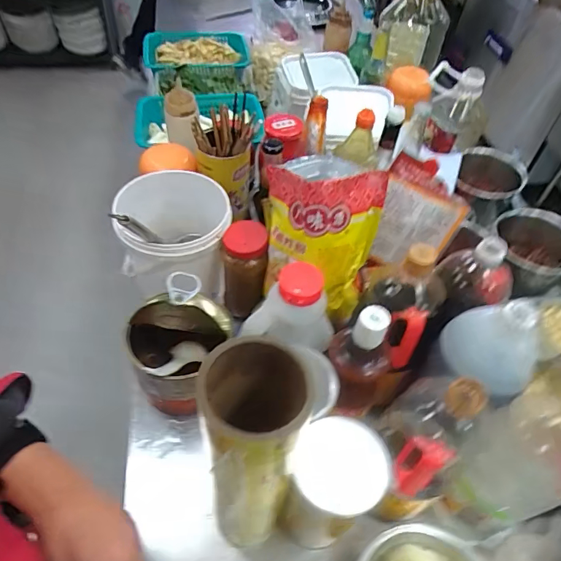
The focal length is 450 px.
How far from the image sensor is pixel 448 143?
1.059m

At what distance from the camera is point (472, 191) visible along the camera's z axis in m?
0.964

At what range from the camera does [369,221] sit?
64.0 cm

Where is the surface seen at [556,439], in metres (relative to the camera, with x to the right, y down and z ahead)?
(0.279, 0.162, 0.455)

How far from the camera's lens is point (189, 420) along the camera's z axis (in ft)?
2.212

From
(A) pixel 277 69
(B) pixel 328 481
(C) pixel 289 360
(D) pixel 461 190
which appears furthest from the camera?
(A) pixel 277 69

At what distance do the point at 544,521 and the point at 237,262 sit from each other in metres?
0.562

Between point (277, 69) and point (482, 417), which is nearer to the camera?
point (482, 417)

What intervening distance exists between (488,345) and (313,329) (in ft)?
0.662

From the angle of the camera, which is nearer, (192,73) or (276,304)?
(276,304)

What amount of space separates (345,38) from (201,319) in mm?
964

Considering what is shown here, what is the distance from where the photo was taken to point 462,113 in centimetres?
103.6

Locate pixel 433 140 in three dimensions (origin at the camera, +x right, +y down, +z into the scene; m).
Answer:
(0.343, -0.313, 1.045)

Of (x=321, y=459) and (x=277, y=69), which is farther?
(x=277, y=69)

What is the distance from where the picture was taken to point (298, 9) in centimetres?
157.9

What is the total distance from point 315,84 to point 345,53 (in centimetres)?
17.8

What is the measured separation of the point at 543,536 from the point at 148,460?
54.3cm

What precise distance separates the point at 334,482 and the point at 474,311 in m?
0.269

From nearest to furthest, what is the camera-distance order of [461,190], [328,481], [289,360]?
[289,360], [328,481], [461,190]

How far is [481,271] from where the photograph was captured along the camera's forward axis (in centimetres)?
61.7

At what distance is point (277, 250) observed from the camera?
0.666 metres

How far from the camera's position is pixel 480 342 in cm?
51.9

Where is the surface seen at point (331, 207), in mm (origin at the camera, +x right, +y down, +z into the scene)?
(65, -93, 592)
